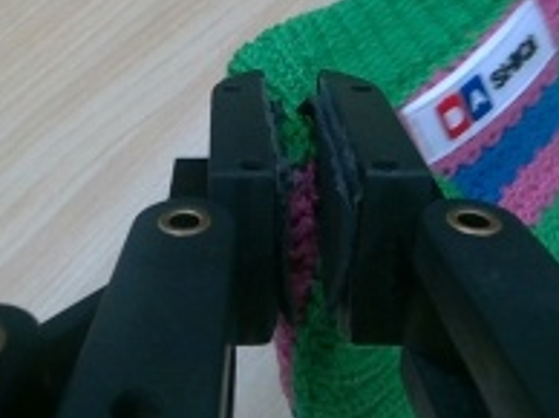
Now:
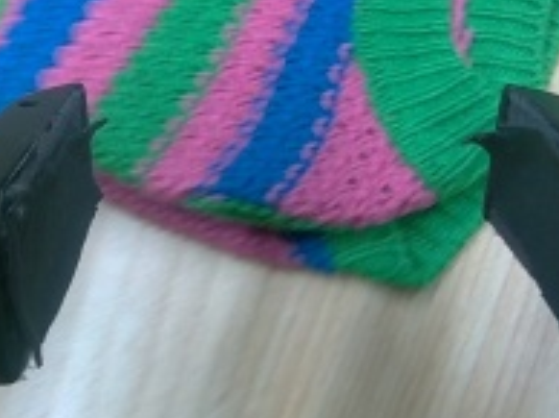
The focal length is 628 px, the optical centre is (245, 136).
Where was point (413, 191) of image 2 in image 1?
out of view
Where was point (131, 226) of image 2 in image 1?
out of view
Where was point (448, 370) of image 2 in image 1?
out of view
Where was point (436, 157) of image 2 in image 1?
out of view
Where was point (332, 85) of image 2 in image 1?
out of view
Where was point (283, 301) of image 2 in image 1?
out of view
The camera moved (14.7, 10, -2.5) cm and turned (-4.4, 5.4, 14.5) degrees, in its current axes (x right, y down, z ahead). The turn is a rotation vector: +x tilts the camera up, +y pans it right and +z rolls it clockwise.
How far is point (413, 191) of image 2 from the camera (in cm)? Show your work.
Same point in image 1: out of view, so can't triangulate
Depth ≈ 13.4 cm
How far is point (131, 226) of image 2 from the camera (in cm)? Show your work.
Same point in image 1: out of view, so can't triangulate
Depth ≈ 14.7 cm
